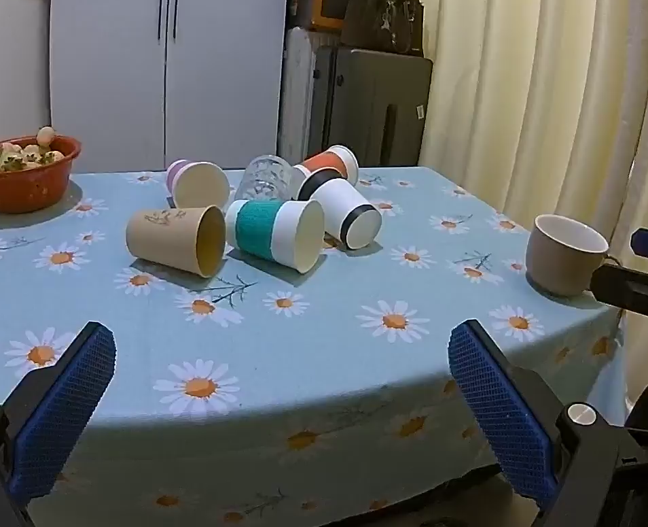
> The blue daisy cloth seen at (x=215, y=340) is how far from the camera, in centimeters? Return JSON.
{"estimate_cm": 33.2}
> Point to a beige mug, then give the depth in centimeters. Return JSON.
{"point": [565, 255], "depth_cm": 40.8}
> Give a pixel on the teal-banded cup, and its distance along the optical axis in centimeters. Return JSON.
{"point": [276, 234], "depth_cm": 41.0}
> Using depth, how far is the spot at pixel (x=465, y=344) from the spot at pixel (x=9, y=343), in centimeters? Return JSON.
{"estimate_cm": 33.9}
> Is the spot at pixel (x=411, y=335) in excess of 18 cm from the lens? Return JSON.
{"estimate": true}
